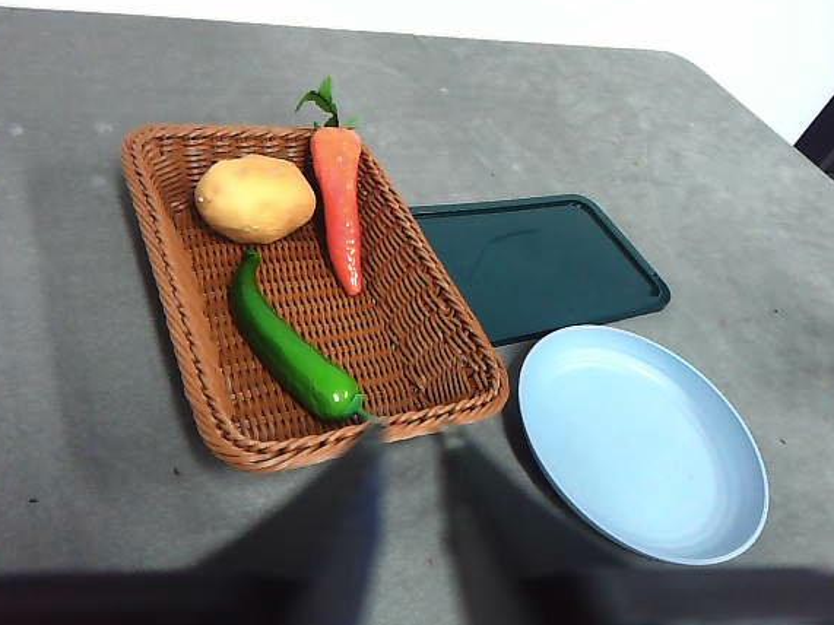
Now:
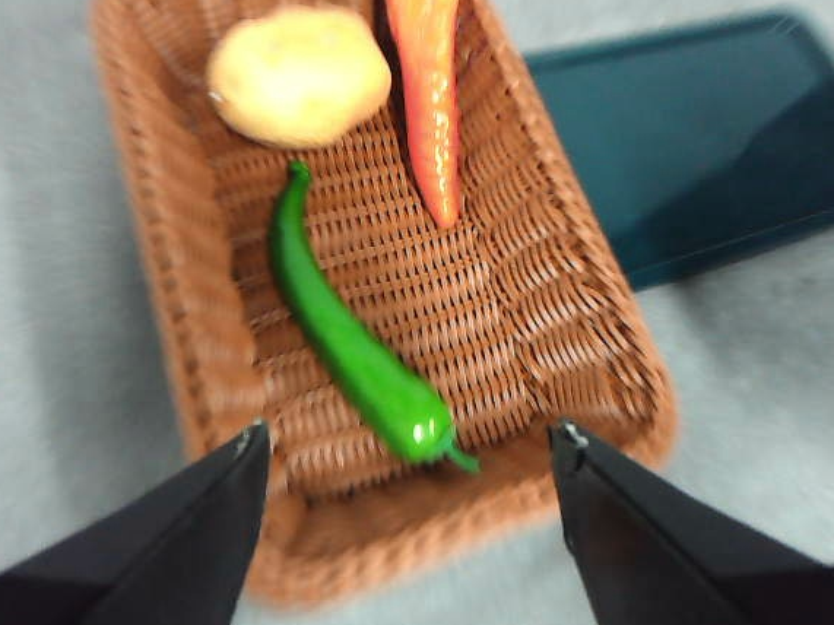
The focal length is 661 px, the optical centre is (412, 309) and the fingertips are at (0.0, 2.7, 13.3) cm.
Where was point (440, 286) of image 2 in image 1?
[350, 330]
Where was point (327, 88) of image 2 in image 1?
[276, 198]
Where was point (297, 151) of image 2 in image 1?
[250, 245]
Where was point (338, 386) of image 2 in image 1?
[278, 382]
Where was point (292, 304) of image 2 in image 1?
[247, 329]
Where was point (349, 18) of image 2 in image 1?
[289, 163]
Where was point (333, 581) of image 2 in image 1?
[278, 455]
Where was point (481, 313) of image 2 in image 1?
[379, 348]
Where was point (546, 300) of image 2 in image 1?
[423, 331]
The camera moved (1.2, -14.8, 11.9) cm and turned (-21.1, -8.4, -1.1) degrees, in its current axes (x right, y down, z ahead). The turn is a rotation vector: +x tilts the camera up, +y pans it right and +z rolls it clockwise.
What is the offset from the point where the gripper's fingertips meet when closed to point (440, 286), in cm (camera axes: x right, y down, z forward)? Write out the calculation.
Same point in image 1: (350, 330)
Lens distortion: small
Corrected for the turn = (350, 330) rotated by (21.1, 8.4, 1.1) degrees = (450, 77)
Parallax in y = 77 − 286 = -209 px
Pixels from centre = 77 − 309 = -232 px
Depth = (focal length × move down − pixels from centre × move ahead) / parallax = (661 × (-14.8) − (-232) × 11.9) / (-209) = (-9782.8 − (-2760.8)) / (-209) = -7022 / (-209) = 33.6 cm
Right of the camera = (x − centre x) × depth / focal length = (440 − 412) × 33.6 / 661 = 1.4 cm
Down from the camera = (y − centre y) × depth / focal length = (286 − 309) × 33.6 / 661 = -1.2 cm
From the fingertips = (right, down, depth) − fingertips = (1.4, -1.2, 33.6) − (0.0, 2.7, 13.3) = (1.4, -3.9, 20.3) cm
Is that point where the fingertips would close? no
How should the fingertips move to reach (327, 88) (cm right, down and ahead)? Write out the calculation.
Same point in image 1: (276, 198)
Lens distortion: small
Corrected for the turn = (276, 198) rotated by (21.1, 8.4, 1.1) degrees = (369, -79)
Parallax in y = -79 − 88 = -167 px
Pixels from centre = -79 − 309 = -388 px
Depth = (focal length × move down − pixels from centre × move ahead) / parallax = (661 × (-14.8) − (-388) × 11.9) / (-167) = (-9782.8 − (-4617.2)) / (-167) = -5165.6 / (-167) = 30.9 cm
Right of the camera = (x − centre x) × depth / focal length = (327 − 412) × 30.9 / 661 = -4.0 cm
Down from the camera = (y − centre y) × depth / focal length = (88 − 309) × 30.9 / 661 = -10.3 cm
From the fingertips = (right, down, depth) − fingertips = (-4.0, -10.3, 30.9) − (0.0, 2.7, 13.3) = (-4.0, -13.0, 17.6) cm
Is that point where the fingertips would close? no
